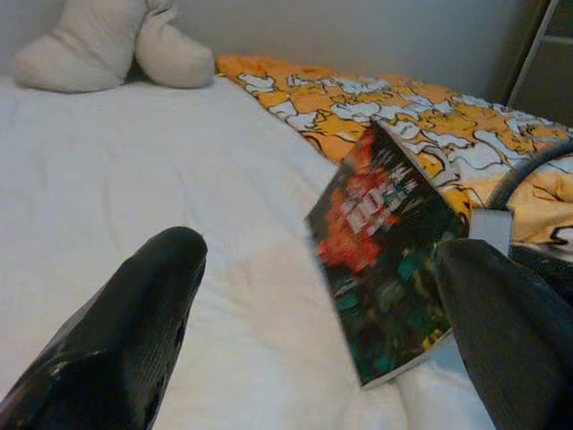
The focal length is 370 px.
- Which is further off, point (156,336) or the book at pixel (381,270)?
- The book at pixel (381,270).
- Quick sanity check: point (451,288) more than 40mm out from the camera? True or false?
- True.
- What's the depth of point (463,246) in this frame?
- Roughly 91mm.
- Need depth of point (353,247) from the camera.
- Roughly 339mm.
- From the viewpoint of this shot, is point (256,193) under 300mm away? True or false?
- False.
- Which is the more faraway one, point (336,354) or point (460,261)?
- Point (336,354).
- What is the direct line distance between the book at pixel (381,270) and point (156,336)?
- Roughly 250mm.
